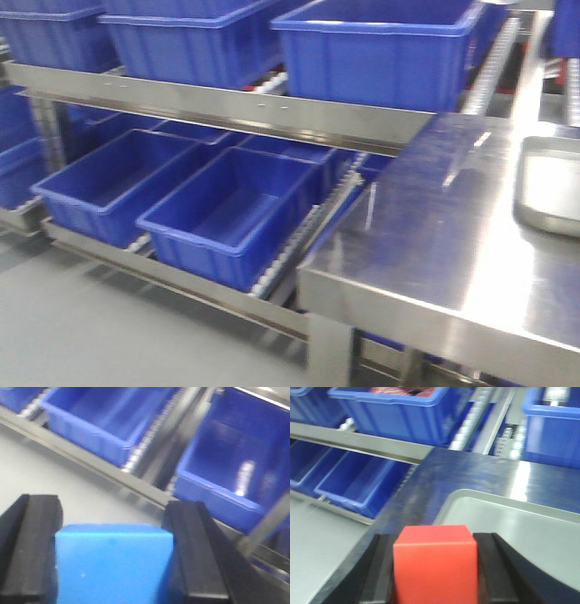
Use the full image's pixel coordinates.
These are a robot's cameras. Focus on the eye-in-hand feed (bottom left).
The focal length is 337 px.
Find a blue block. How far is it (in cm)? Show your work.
Location: (114, 574)
Endpoints: (58, 575), (162, 577)
Apparent span = √((162 − 58)² + (577 − 575)²) = 104 px
Actual span ≈ 3.1 cm
Distance = focal length × actual span ÷ apparent span = 337 × 3.1 ÷ 104 = 10.0 cm
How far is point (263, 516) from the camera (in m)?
0.949
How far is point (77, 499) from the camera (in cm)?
124.8
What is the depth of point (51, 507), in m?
0.111
